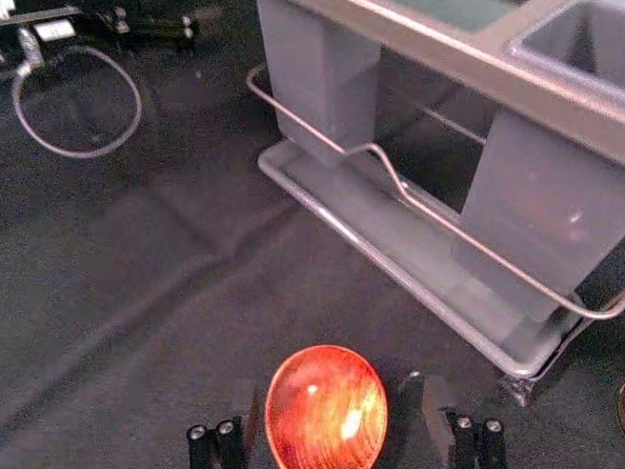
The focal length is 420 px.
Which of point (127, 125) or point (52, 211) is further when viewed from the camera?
point (127, 125)

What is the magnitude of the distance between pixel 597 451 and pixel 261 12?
299mm

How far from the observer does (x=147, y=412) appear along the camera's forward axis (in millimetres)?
234

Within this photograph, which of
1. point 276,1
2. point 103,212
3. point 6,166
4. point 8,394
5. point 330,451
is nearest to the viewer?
point 330,451

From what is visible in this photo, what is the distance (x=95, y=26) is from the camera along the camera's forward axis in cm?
29.0

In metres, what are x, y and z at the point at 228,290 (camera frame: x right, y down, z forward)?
(-0.056, 0.038, 0.276)

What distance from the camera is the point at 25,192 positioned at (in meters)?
0.341

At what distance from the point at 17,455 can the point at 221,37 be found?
0.426 meters

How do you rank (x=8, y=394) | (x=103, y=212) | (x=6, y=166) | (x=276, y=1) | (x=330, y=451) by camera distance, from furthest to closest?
1. (x=6, y=166)
2. (x=103, y=212)
3. (x=8, y=394)
4. (x=276, y=1)
5. (x=330, y=451)

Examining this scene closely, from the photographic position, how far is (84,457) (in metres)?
0.223

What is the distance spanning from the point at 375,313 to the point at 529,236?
110 mm

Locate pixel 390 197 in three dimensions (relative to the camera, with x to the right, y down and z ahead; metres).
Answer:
(0.057, -0.027, 0.304)

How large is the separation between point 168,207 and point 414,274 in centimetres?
19.2

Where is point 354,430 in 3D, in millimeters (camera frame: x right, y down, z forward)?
(21, 98, 204)

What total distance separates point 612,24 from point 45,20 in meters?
0.321

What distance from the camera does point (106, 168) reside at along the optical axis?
1.154 feet

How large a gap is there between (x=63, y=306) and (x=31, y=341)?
0.091 feet

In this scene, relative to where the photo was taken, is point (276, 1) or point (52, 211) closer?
point (276, 1)

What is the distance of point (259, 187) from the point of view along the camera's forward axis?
1.081 feet

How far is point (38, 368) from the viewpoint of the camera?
25.3cm

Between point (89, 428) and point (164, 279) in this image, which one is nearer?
point (89, 428)

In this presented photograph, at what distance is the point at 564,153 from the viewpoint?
143 mm

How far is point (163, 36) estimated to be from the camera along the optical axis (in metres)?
0.290
